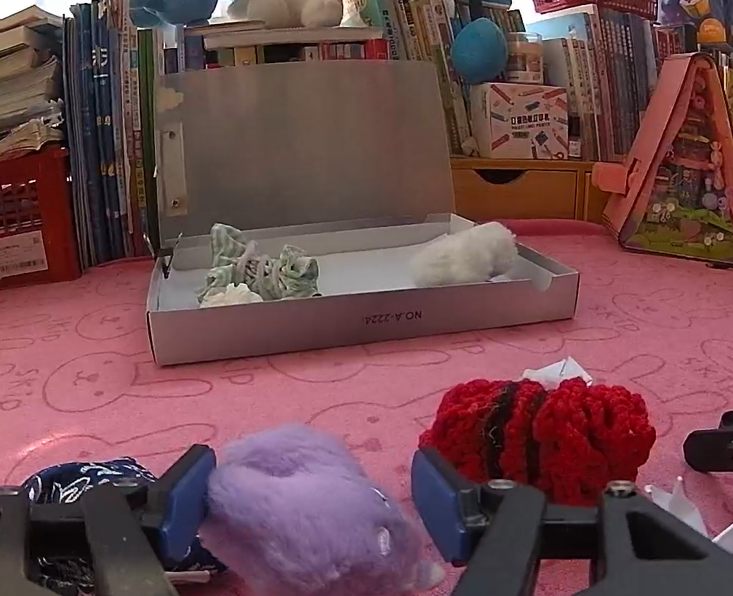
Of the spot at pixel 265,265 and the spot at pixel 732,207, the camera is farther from the spot at pixel 732,207.
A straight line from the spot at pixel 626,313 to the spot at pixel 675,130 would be 277 millimetres long.
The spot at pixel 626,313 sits 395 millimetres from the camera.
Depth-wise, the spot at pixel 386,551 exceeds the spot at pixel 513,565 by 45 millimetres.
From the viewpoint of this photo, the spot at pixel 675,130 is 521 millimetres away.
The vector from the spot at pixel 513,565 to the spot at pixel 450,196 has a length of 533 millimetres.
